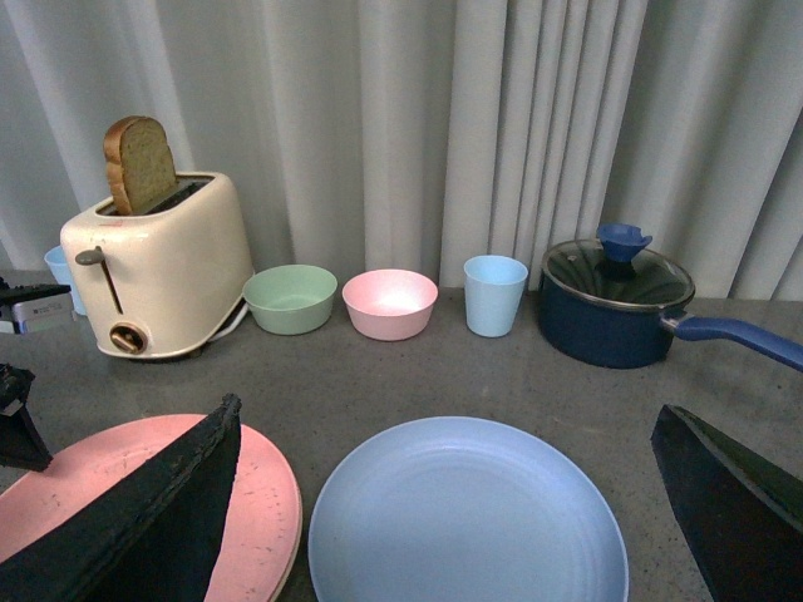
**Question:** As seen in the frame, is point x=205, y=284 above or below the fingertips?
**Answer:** above

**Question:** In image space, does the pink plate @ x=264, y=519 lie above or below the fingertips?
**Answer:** below

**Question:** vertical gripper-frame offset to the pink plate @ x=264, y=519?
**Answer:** down by 26.2 centimetres

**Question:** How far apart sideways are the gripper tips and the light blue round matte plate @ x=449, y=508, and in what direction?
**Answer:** right by 3.0 centimetres

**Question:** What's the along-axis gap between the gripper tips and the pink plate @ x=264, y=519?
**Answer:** about 17.2 centimetres

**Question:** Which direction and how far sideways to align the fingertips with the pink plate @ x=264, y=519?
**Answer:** left by 11.4 centimetres

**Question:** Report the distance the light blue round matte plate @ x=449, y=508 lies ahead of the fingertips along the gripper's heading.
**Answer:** about 19.0 centimetres

